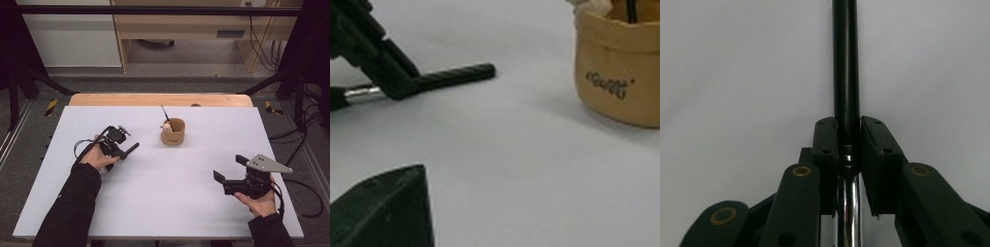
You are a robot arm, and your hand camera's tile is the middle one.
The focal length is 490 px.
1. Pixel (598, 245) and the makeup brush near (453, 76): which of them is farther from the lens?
makeup brush near (453, 76)
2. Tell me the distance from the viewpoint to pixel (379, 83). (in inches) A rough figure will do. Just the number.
16
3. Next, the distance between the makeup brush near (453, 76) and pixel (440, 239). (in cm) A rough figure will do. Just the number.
17
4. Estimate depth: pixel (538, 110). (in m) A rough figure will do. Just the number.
0.36
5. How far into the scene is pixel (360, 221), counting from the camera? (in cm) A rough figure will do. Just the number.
7
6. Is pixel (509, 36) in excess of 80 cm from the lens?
No.
